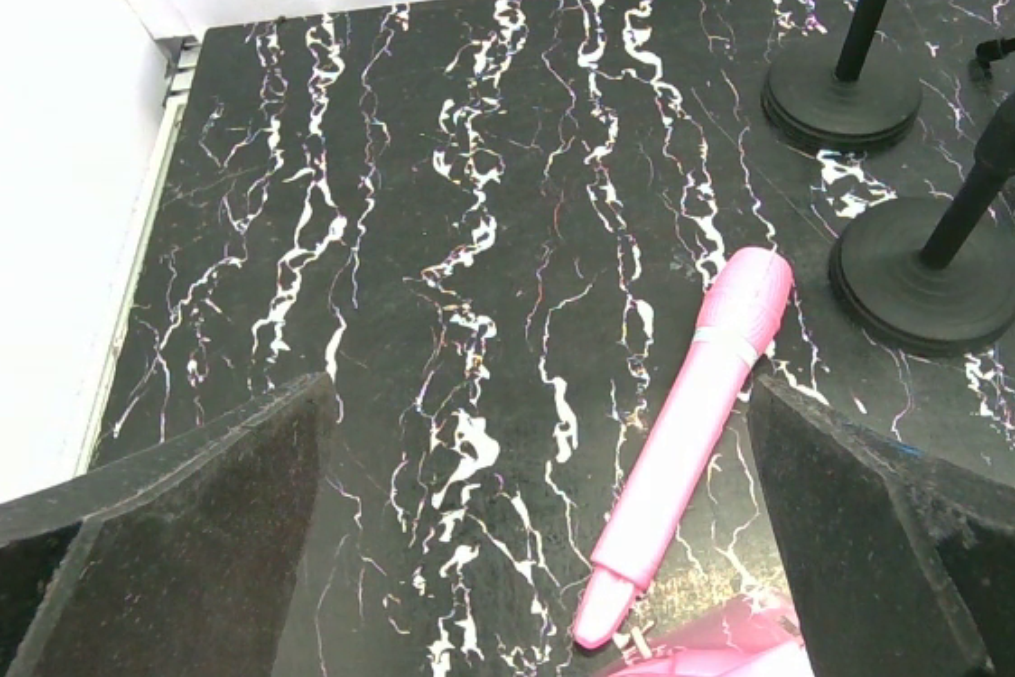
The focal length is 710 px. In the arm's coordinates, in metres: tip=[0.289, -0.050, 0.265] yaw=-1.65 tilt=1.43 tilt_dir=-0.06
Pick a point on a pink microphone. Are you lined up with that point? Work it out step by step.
Pink microphone: pixel (746, 302)
Where the gripper would land if lowered straight down: (580, 595)
Gap right in the picture ≈ 0.096 m
Gap up in the picture ≈ 0.148 m
Picture right, in the arm's axes = (cos(yaw), sin(yaw)) = (cos(-1.65), sin(-1.65)) = (-0.079, -0.997)
Picture up, in the arm's axes = (-sin(yaw), cos(yaw)) = (0.997, -0.079)
Move = gap right · picture right + gap up · picture up = 0.096 · (-0.079, -0.997) + 0.148 · (0.997, -0.079) = (0.140, -0.107) m
Goal = tip + move = (0.289, -0.050) + (0.140, -0.107) = (0.429, -0.157) m
Length of the move = √(0.140² + (-0.107)²) = 0.176 m
Lined up (within 0.02 m)? 0.176 ≥ 0.02, so no
